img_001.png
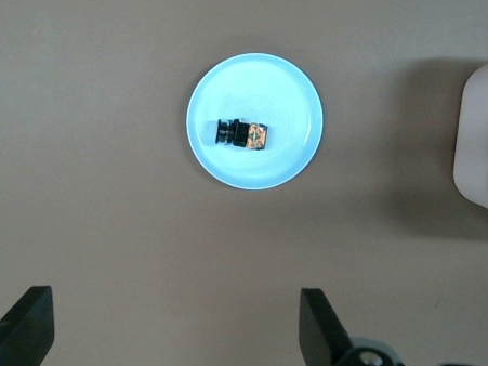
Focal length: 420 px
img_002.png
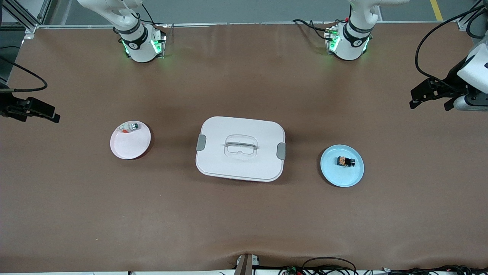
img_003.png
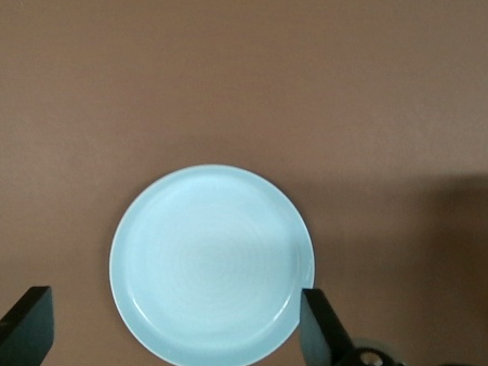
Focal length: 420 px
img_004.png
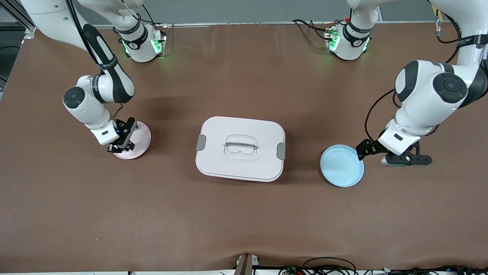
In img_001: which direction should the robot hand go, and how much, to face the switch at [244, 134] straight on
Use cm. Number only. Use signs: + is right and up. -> [6.5, 5.1]
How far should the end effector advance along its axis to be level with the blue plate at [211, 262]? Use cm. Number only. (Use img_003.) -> 22.6
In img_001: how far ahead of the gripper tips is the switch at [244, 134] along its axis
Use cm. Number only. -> 40.2
